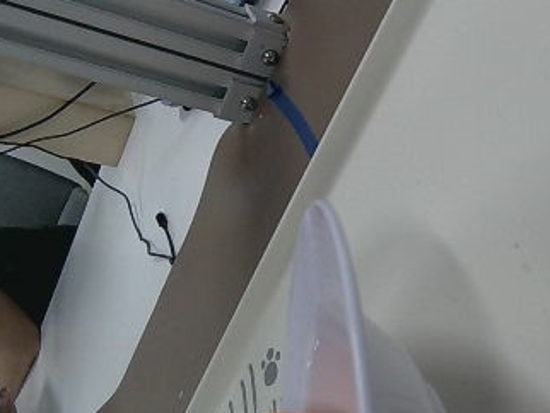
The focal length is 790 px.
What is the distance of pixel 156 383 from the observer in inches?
22.16

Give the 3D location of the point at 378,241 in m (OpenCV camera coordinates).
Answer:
(0.046, 0.015, 0.346)

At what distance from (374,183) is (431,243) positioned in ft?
0.178

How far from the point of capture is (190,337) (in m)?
0.522

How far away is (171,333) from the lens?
0.555 metres

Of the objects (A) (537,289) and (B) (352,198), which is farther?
(B) (352,198)

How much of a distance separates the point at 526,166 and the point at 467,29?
7.4 centimetres

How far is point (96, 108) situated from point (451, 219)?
881 millimetres

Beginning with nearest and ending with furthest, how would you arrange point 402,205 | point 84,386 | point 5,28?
point 402,205, point 5,28, point 84,386

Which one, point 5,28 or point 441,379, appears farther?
point 5,28

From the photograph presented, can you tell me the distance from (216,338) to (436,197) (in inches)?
8.47

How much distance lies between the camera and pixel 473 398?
10.73 inches

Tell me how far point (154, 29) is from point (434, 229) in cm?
21.6

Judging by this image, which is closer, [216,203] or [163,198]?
[216,203]

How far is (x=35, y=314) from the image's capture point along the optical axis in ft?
4.932

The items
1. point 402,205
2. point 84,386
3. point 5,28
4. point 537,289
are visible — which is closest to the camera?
point 537,289

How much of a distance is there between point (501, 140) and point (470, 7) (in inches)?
2.56

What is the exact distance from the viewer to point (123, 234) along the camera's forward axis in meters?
1.084

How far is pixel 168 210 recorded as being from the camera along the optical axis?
0.925 m

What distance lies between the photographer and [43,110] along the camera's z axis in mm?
1091

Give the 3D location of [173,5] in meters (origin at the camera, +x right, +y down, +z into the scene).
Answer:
(-0.057, -0.113, 0.441)

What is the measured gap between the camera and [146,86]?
462 mm

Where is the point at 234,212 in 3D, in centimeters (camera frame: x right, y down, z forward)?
(-2.5, 0.4, 49.6)
